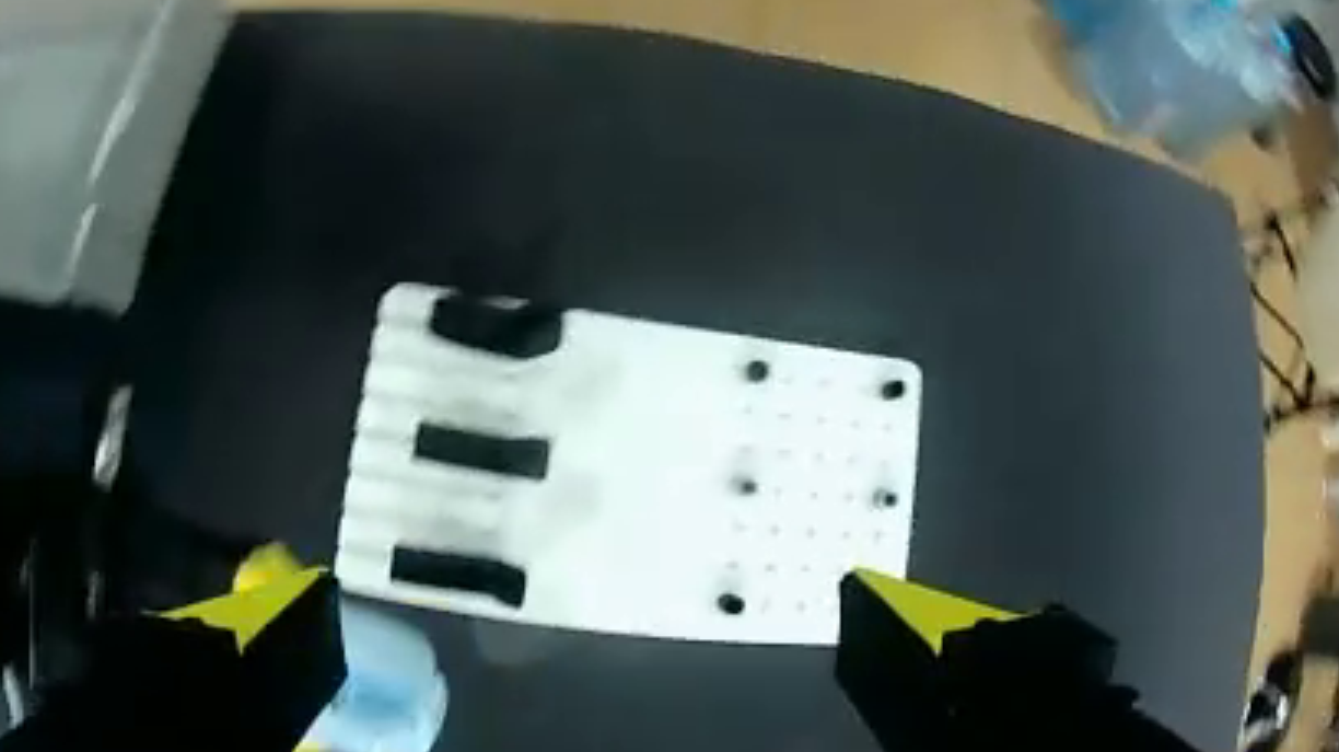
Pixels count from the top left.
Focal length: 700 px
**How wide is the board at <694, 497>, so I know how far to open the claw?**
15.9 centimetres.

**Where along the depth axis is the board at <694, 497>, counting from the camera?**
34.1 centimetres.

